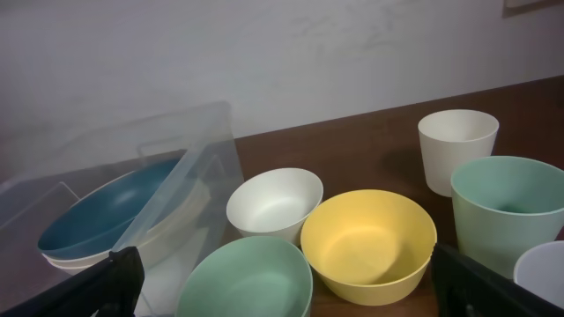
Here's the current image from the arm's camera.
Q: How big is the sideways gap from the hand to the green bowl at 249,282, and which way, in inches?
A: 1.2 in left to line up with the green bowl at 249,282.
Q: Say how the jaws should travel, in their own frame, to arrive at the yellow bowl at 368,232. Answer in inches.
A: In the end effector's own frame, reaching the yellow bowl at 368,232 takes a move of 3.8 in right, 5.4 in down and 7.2 in forward.
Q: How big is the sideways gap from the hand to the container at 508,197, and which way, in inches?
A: 8.2 in right to line up with the container at 508,197.
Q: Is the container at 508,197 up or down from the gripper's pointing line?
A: For pointing at the container at 508,197, the required vertical shift in the end effector's frame is down.
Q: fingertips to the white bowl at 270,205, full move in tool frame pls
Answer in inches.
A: Using the gripper's own axes, the move from the fingertips to the white bowl at 270,205 is 0.5 in left, 6.1 in down and 10.4 in forward.
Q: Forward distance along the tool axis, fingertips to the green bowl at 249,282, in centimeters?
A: Still 14.3 cm.
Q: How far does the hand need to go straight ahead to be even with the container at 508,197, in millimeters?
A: 150 mm.
